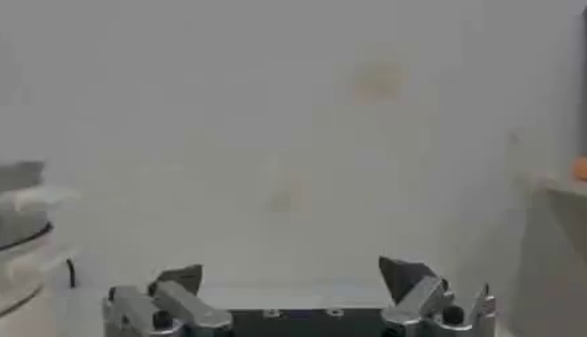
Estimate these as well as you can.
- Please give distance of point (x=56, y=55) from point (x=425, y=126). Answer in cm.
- 58.5 centimetres.
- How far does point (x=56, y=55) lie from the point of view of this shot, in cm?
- 66.9 centimetres.
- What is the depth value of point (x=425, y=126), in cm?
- 66.3 centimetres.
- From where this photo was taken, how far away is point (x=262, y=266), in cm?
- 69.4 centimetres.
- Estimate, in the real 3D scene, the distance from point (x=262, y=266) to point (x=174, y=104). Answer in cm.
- 29.0 centimetres.
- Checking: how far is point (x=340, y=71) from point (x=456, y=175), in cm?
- 23.5 centimetres.
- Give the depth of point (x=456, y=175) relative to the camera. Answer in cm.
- 66.8 centimetres.
